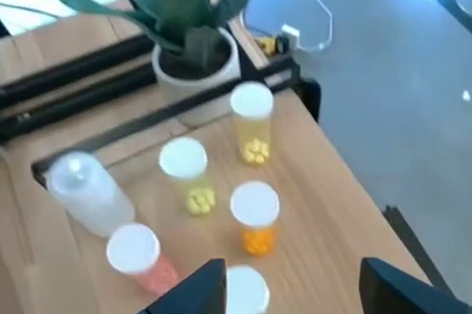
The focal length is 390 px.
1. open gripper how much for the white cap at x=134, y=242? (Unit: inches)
It's about 1.0 in across.
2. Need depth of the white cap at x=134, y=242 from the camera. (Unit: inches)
About 8.0 in.
